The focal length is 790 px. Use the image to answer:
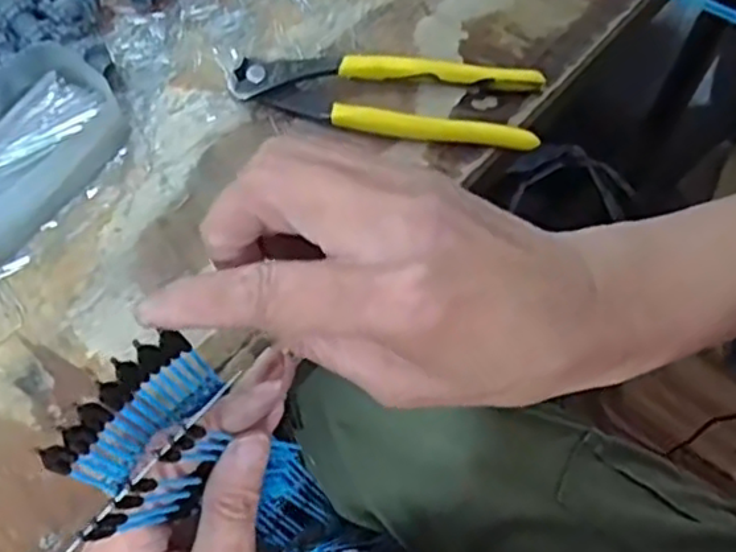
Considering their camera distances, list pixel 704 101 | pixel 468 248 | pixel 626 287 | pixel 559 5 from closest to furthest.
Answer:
pixel 468 248 < pixel 626 287 < pixel 559 5 < pixel 704 101

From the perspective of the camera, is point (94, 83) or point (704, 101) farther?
point (704, 101)

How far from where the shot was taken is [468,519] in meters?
0.43

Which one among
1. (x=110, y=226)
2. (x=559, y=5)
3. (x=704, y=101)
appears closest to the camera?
(x=110, y=226)

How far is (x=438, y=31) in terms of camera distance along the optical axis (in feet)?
1.51

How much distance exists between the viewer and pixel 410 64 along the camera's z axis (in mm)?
430

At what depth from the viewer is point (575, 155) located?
3.747 ft

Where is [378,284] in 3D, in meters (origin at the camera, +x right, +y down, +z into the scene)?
(0.003, 0.002, 0.216)

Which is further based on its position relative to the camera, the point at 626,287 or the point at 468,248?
the point at 626,287

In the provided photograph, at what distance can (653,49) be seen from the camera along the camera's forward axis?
3.405ft

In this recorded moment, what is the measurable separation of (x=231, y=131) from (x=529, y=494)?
0.26 metres

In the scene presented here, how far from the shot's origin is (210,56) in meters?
0.46

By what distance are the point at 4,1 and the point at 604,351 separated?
0.37 metres

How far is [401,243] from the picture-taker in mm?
222

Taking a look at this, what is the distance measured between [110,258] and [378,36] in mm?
198

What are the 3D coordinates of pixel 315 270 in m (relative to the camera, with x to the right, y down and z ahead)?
(-0.015, -0.002, 0.222)

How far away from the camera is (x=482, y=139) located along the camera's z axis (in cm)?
42.1

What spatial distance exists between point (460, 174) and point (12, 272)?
238mm

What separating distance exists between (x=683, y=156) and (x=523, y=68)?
29.10 inches

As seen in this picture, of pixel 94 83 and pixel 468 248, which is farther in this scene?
pixel 94 83

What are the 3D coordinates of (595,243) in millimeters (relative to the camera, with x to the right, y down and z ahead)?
(77, -11, 273)

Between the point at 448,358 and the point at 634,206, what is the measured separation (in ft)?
3.19

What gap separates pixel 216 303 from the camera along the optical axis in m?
0.23
